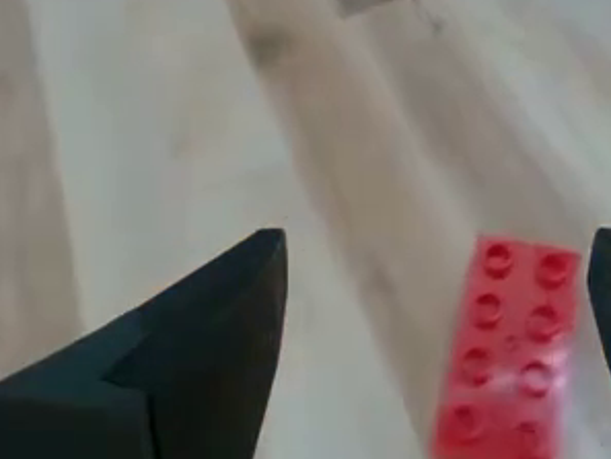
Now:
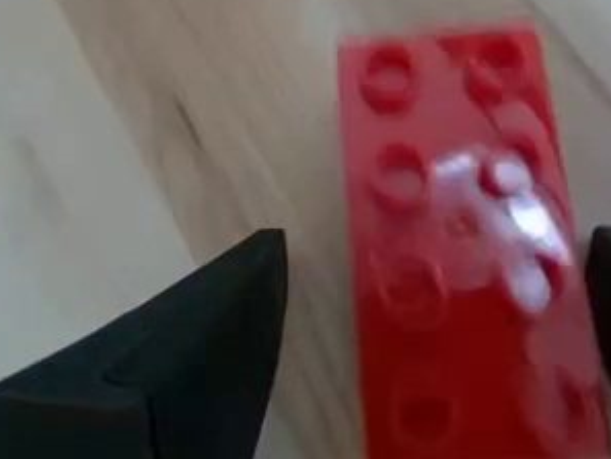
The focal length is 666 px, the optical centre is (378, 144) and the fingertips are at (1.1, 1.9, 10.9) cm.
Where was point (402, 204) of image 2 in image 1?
[484, 322]
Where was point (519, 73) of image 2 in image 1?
[563, 275]
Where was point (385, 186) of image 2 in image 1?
[478, 312]
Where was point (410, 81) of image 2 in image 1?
[506, 264]
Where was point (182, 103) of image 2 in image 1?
[383, 272]
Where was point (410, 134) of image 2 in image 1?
[499, 290]
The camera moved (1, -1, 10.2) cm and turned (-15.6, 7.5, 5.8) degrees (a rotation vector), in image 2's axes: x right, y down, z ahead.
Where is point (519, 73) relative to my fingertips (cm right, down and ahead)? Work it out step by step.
Same point in image 1: (563, 275)
Lens distortion: too large to triangulate
Depth by eye ~ 10.2 cm
Right of the camera = (x - centre x) * depth / focal length = (519 - 378) * 10.2 / 666 = 2.2 cm
Down from the camera = (y - centre y) * depth / focal length = (73 - 144) * 10.2 / 666 = -1.1 cm
Offset = (right, down, depth) - fingertips = (2.2, -1.1, 10.2) - (1.1, 1.9, 10.9) = (1.1, -3.0, -0.7) cm
If I closed now, would that point be between the fingertips? no
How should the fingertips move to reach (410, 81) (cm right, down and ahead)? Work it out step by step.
Same point in image 1: (506, 264)
Lens distortion: small, but the parallax is too slight for a reliable depth
Depth by eye ~ 10.1 cm
Right of the camera = (x - centre x) * depth / focal length = (410 - 378) * 10.1 / 666 = 0.5 cm
Down from the camera = (y - centre y) * depth / focal length = (81 - 144) * 10.1 / 666 = -1.0 cm
Offset = (right, down, depth) - fingertips = (0.5, -1.0, 10.1) - (1.1, 1.9, 10.9) = (-0.6, -2.9, -0.8) cm
If I closed now, would that point be between the fingertips? no
